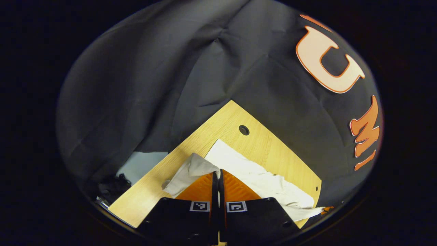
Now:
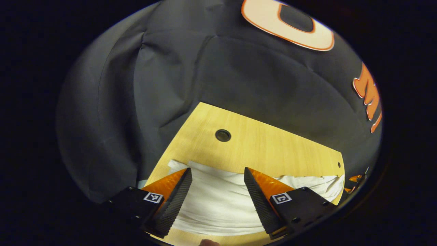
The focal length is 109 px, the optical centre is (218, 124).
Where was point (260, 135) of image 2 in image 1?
[268, 140]
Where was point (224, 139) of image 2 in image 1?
[244, 133]
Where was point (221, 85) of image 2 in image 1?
[257, 94]
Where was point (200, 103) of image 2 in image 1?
[231, 100]
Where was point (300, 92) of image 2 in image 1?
[308, 117]
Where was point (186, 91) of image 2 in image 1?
[230, 88]
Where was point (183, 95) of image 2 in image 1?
[227, 90]
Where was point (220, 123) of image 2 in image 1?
[244, 121]
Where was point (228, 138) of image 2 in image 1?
[247, 134]
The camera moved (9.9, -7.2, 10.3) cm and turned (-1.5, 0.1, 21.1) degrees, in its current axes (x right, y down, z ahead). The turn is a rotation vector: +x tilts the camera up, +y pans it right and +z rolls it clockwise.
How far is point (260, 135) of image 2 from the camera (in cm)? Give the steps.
Match in image 1: (268, 140)
Lens distortion: small
Corrected for the turn = (268, 140) rotated by (1.5, -0.1, -21.1) degrees = (270, 118)
Disparity in y = 118 - 135 = -17 px
Pixels from centre = 118 - 124 = -6 px
Depth = (focal length × move down - pixels from centre × move ahead) / disparity = (109 × (-7.2) - (-6) × 10.3) / (-17) = (-784.8 - (-61.8)) / (-17) = -723 / (-17) = 42.5 cm
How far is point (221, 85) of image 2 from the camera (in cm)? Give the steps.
Match in image 1: (257, 94)
Lens distortion: too large to triangulate
Depth ≈ 35.7 cm
